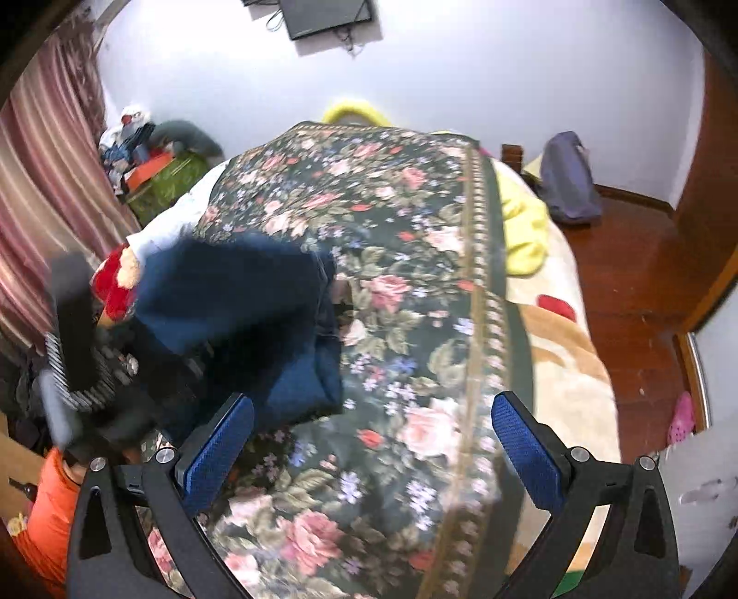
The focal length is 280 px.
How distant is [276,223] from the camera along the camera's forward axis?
0.42m

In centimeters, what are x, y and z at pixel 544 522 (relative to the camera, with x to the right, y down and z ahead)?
(14.2, 17.5, 15.1)

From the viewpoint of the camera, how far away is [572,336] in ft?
0.90

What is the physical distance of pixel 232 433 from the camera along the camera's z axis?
87mm

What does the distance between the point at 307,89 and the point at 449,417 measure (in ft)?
5.05

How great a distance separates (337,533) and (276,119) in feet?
5.57

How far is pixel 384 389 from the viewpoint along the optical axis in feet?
0.87

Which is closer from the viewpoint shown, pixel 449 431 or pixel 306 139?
pixel 449 431

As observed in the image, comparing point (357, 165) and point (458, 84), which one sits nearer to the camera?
point (357, 165)

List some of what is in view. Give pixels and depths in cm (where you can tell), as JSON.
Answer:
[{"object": "floral bedspread", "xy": [415, 286], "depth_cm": 30.8}, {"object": "dark wall-mounted screen", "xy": [326, 16]}]

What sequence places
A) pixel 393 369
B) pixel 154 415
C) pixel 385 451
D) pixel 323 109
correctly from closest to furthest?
pixel 154 415 < pixel 385 451 < pixel 393 369 < pixel 323 109

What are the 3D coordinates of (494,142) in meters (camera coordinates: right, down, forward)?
(0.634, -0.869, 1.175)

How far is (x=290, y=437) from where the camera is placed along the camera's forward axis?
0.814 ft

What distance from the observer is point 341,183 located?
482 millimetres

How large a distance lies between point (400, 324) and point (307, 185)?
46.7cm

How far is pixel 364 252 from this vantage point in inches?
13.84

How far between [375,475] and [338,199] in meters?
0.39

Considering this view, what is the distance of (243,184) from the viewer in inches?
25.00
